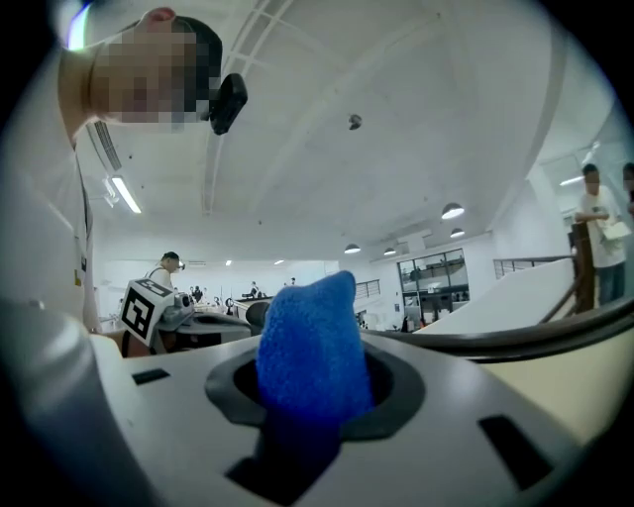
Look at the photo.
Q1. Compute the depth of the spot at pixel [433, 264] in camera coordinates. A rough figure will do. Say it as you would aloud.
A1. seventeen feet

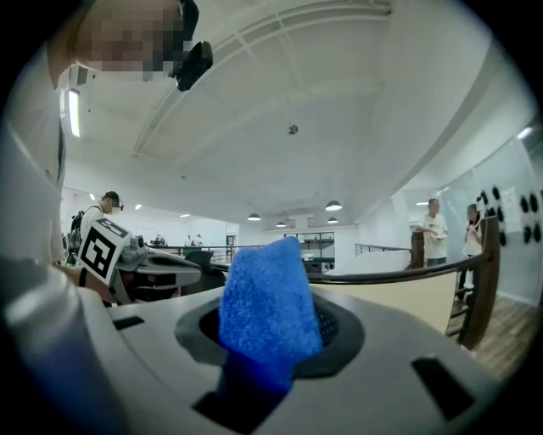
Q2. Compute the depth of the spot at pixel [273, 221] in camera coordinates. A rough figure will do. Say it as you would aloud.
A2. twenty-four feet

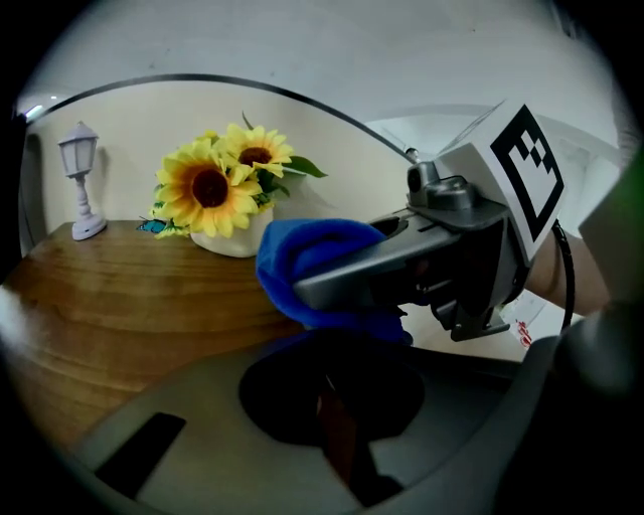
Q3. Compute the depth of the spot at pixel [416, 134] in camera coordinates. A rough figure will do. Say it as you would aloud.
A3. nine feet

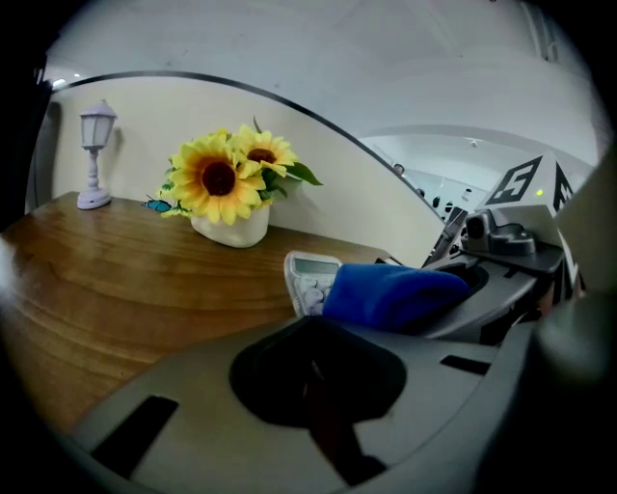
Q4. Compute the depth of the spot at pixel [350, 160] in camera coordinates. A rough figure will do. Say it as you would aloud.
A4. one foot

